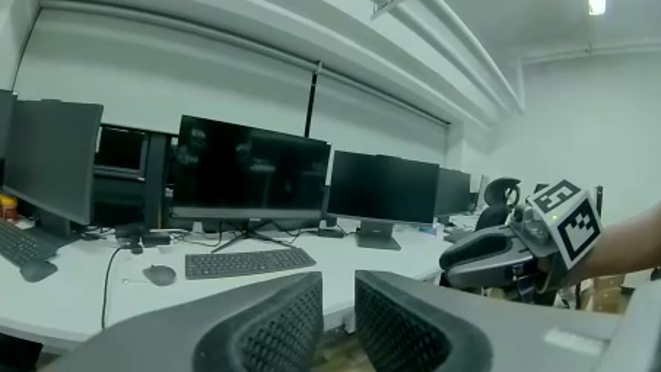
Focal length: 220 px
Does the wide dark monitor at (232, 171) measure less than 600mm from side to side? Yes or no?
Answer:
Yes
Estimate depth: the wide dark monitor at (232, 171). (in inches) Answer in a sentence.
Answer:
In camera coordinates, the wide dark monitor at (232, 171) has a depth of 30in.
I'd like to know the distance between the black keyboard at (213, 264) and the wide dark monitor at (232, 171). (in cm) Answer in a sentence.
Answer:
The distance separating the black keyboard at (213, 264) and the wide dark monitor at (232, 171) is roughly 34cm.
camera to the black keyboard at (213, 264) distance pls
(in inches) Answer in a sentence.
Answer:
Seen from the camera, the black keyboard at (213, 264) lies at a depth of 23in.
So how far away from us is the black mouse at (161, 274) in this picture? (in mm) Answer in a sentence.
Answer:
In camera coordinates, the black mouse at (161, 274) has a depth of 457mm.
